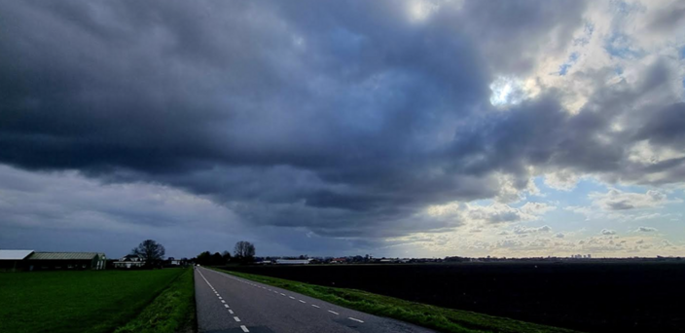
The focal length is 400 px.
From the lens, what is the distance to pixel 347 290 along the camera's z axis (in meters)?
45.1

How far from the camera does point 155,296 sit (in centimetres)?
3938

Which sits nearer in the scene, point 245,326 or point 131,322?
point 245,326

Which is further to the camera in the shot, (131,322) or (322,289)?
(322,289)

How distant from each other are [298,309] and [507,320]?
42.2 ft

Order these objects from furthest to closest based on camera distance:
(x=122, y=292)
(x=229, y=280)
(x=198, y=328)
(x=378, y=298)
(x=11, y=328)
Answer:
(x=229, y=280) → (x=122, y=292) → (x=378, y=298) → (x=11, y=328) → (x=198, y=328)

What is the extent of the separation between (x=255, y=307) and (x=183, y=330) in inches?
335

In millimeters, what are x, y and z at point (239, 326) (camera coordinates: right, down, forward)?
(-4616, 7197, 18094)

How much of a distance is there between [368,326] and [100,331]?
43.3 feet

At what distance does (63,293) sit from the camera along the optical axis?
137 feet

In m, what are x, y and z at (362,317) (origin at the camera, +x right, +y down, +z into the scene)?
(1.07, 8.09, 21.52)

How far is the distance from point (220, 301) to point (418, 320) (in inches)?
635

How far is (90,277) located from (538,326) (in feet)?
270

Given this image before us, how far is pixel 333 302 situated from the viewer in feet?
99.7

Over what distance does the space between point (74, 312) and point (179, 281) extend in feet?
104

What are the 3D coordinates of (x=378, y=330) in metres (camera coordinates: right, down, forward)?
(1.54, 7.11, 17.45)

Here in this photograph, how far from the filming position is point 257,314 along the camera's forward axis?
2242 cm

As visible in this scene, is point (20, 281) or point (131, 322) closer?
point (131, 322)

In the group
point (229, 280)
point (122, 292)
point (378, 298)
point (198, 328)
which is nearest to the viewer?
point (198, 328)

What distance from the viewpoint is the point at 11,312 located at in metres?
27.6

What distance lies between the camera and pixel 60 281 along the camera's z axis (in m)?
63.8

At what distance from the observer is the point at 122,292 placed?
43.8 metres

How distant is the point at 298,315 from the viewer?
71.1 ft
